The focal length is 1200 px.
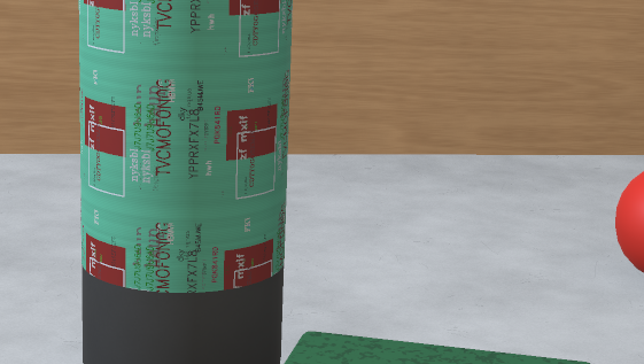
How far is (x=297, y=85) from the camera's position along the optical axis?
0.90 meters

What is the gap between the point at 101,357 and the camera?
0.44 meters

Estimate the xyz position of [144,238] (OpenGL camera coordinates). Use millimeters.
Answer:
(-62, -20, -423)

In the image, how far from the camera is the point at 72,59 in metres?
0.87

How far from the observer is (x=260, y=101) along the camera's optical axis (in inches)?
16.61

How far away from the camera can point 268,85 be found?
0.42 metres

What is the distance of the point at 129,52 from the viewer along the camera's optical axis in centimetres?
40.8

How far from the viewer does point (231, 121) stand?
41.6cm

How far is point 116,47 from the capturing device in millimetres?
410

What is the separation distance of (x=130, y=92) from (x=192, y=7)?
37mm

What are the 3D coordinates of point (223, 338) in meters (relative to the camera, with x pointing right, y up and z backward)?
(-0.035, -0.056, -0.435)

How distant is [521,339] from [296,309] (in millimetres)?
98

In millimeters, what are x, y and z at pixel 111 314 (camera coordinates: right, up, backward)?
(-75, -47, -436)

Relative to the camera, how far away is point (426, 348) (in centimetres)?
40.8
